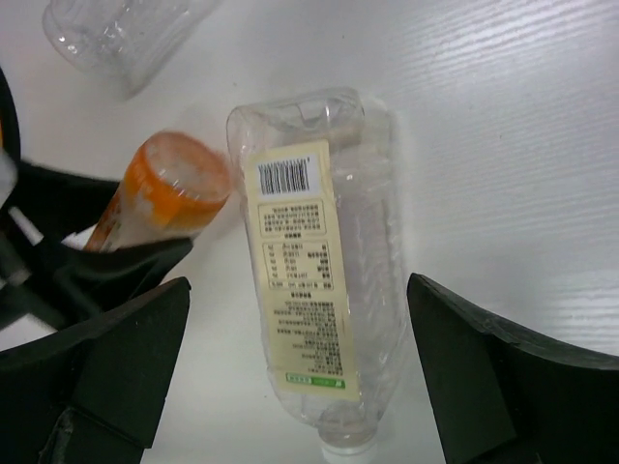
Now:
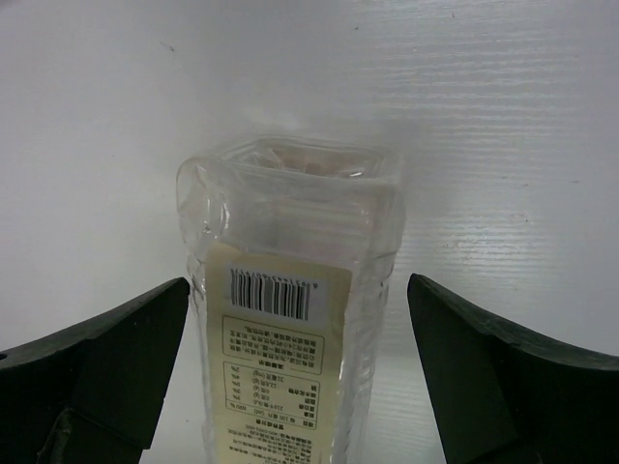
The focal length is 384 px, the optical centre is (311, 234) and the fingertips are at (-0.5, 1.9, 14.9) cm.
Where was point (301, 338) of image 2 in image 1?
[308, 205]
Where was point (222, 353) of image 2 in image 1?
[261, 236]
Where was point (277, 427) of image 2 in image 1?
[306, 296]
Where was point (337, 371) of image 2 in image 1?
[336, 225]
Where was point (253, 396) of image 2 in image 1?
[286, 270]
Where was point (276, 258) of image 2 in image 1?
[284, 149]
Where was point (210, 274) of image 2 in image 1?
[247, 175]
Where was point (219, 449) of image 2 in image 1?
[270, 335]
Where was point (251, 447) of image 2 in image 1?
[292, 324]
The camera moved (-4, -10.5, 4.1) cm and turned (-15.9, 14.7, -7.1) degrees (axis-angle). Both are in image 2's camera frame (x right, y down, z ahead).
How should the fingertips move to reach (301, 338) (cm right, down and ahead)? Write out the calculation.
In image 1: (308, 205)
Lens distortion: small
Without the rotation = (308, 205) rotated by (15.9, -14.7, 7.1) degrees = (214, 82)
Disparity in y = 82 - 338 = -256 px
Pixels from centre = 82 - 234 = -152 px
Depth = (focal length * move down - pixels from centre * move ahead) / disparity = (384 * (-10.5) - (-152) * 4.1) / (-256) = (-4032 - (-623.2)) / (-256) = -3408.8 / (-256) = 13.3 cm
Right of the camera = (x - centre x) * depth / focal length = (301 - 311) * 13.3 / 384 = -0.3 cm
Down from the camera = (y - centre y) * depth / focal length = (338 - 234) * 13.3 / 384 = 3.6 cm
From the fingertips = (right, down, depth) - fingertips = (-0.3, 3.6, 13.3) - (-0.5, 1.9, 14.9) = (0.2, 1.7, -1.6) cm
Between the fingers? yes
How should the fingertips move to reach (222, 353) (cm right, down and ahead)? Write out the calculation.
In image 1: (261, 236)
Lens distortion: small
Without the rotation = (261, 236) rotated by (15.9, -14.7, 7.1) degrees = (157, 109)
Disparity in y = 109 - 353 = -244 px
Pixels from centre = 109 - 234 = -125 px
Depth = (focal length * move down - pixels from centre * move ahead) / disparity = (384 * (-10.5) - (-125) * 4.1) / (-244) = (-4032 - (-512.5)) / (-244) = -3519.5 / (-244) = 14.4 cm
Right of the camera = (x - centre x) * depth / focal length = (222 - 311) * 14.4 / 384 = -3.3 cm
Down from the camera = (y - centre y) * depth / focal length = (353 - 234) * 14.4 / 384 = 4.5 cm
From the fingertips = (right, down, depth) - fingertips = (-3.3, 4.5, 14.4) - (-0.5, 1.9, 14.9) = (-2.8, 2.6, -0.5) cm
Between the fingers? maybe
